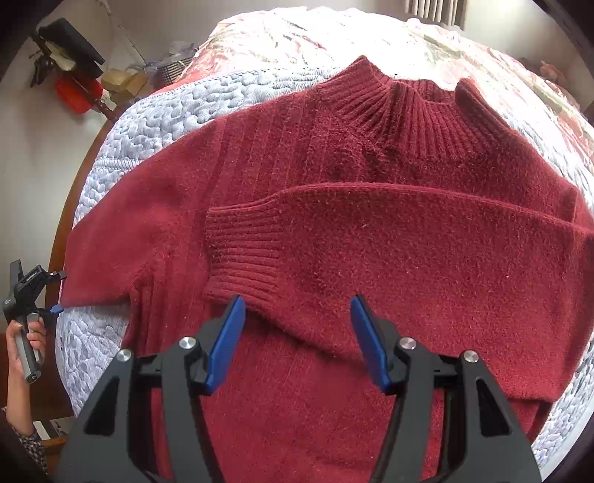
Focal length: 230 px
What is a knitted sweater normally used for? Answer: It is worn on the upper body to keep warm.
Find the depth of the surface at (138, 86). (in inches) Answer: Roughly 54.1 inches
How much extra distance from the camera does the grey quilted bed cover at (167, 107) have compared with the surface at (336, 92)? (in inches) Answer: Roughly 4.6 inches
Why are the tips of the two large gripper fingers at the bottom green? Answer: The tips of those gripper fingers are blue, not green.
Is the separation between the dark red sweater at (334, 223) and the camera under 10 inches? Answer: Yep
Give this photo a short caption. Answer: Red sweater being folded on a bed
